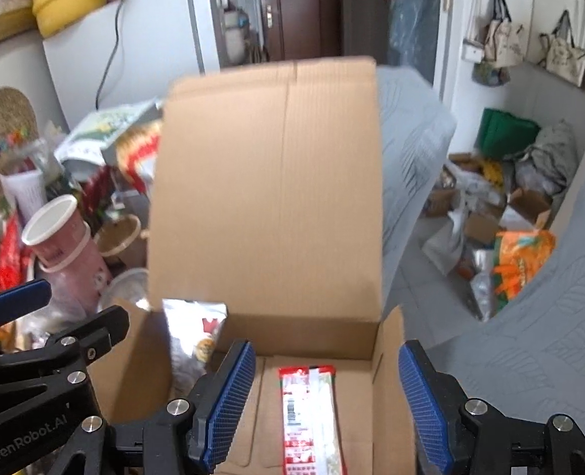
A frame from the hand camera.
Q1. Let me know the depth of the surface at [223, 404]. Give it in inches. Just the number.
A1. 3.2

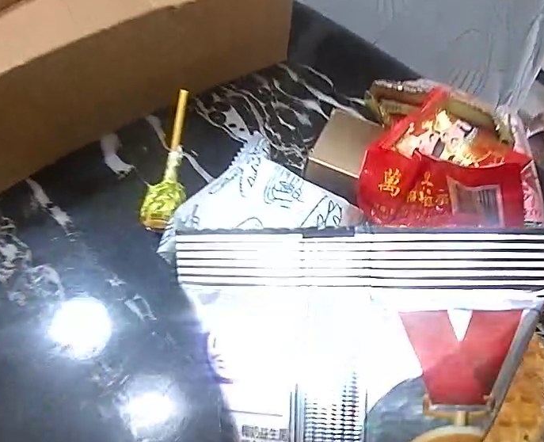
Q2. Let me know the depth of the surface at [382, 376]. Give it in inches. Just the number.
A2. 2.6

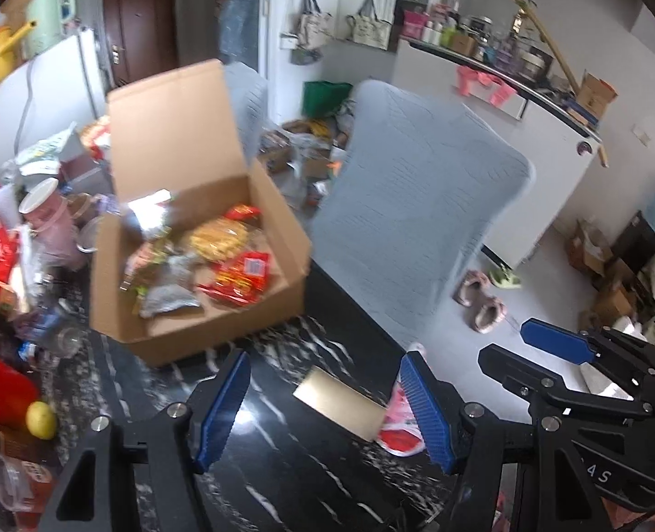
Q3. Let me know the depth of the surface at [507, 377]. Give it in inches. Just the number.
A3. 4.4

